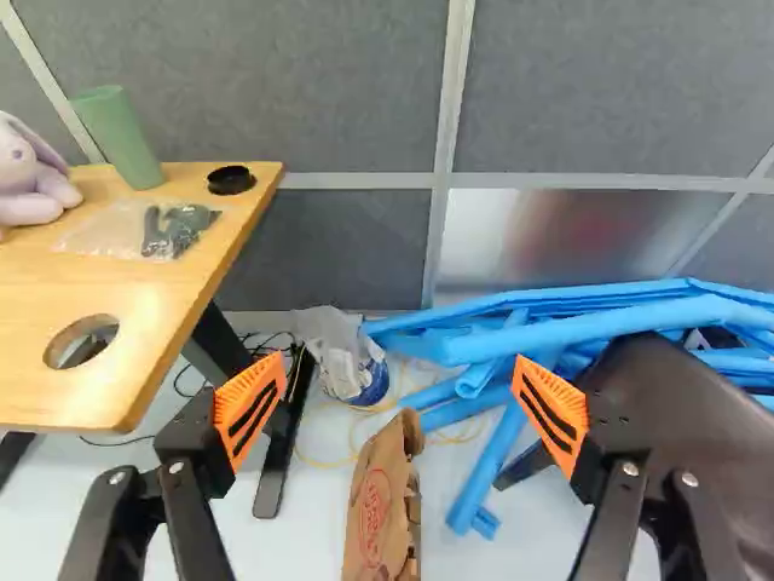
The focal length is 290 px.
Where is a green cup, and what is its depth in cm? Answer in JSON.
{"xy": [103, 108], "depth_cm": 46.6}
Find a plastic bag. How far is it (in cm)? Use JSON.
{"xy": [136, 229], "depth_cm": 47.2}
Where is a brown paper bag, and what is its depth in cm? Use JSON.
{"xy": [385, 501], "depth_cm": 62.8}
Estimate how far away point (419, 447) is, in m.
0.659
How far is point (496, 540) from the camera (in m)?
0.761
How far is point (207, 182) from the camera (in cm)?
59.5
